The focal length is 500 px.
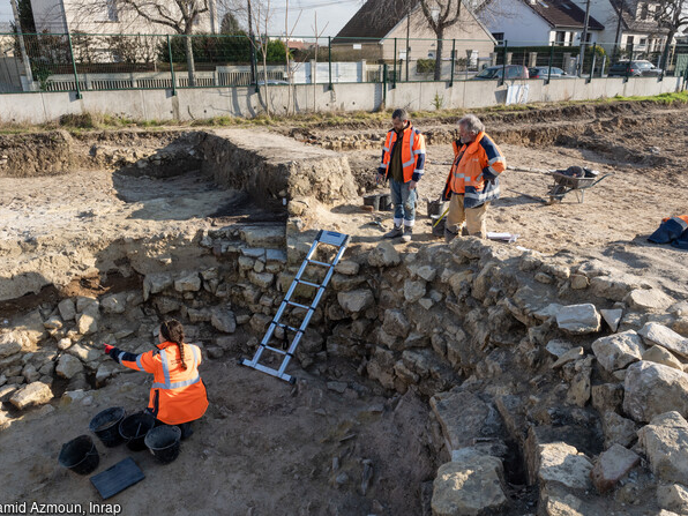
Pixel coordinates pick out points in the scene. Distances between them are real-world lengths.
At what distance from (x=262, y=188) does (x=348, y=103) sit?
9.63 m

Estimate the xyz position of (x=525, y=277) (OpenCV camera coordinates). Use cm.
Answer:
(169, 18, 464)

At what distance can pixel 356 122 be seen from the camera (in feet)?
49.2

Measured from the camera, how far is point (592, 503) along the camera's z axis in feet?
8.06

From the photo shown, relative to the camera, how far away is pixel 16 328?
5873 millimetres

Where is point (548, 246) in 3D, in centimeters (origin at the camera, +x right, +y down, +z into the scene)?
(265, -15, 647)

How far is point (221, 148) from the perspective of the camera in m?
9.98

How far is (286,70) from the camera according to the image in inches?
627

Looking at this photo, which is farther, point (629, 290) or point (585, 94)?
point (585, 94)

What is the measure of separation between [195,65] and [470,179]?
43.7ft

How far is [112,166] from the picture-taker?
421 inches

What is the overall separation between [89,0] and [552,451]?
23.4m

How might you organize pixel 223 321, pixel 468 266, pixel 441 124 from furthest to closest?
pixel 441 124
pixel 223 321
pixel 468 266

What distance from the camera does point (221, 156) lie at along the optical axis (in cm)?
987

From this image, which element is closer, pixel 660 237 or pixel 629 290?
pixel 629 290

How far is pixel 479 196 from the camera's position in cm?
559

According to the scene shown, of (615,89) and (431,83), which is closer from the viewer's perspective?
(431,83)

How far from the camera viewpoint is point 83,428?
4934 mm

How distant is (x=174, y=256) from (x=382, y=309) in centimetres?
284

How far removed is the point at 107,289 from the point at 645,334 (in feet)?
19.4

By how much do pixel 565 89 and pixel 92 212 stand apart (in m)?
20.4

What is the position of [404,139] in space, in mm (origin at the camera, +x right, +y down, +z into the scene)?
(720, -1412, 5938)

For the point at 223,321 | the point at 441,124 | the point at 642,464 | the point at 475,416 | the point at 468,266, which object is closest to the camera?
the point at 642,464
